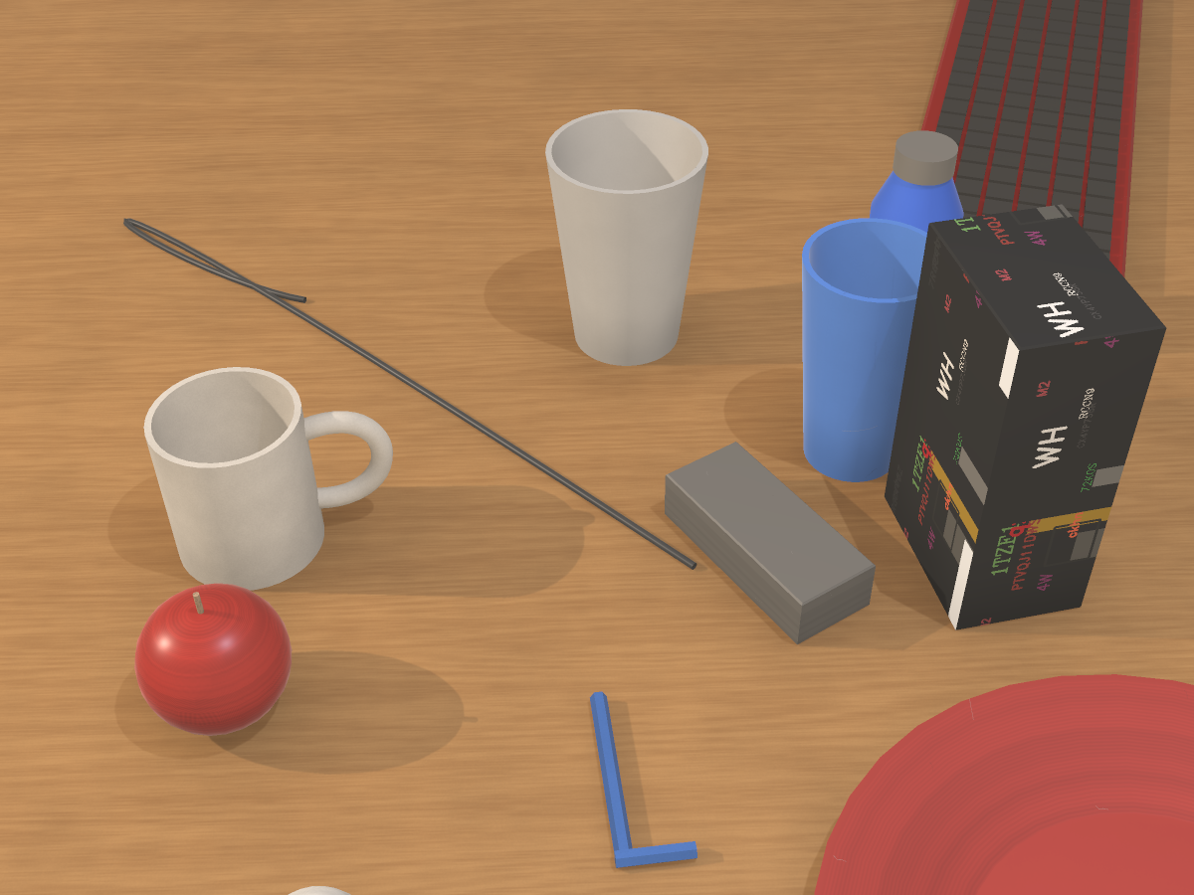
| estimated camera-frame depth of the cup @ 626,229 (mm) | 719 |
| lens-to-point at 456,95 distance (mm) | 1009 |
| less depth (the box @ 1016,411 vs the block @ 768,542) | box |
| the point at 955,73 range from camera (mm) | 990 |
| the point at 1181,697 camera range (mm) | 594 |
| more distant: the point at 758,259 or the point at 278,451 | point at 758,259 |
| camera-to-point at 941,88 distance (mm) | 981 |
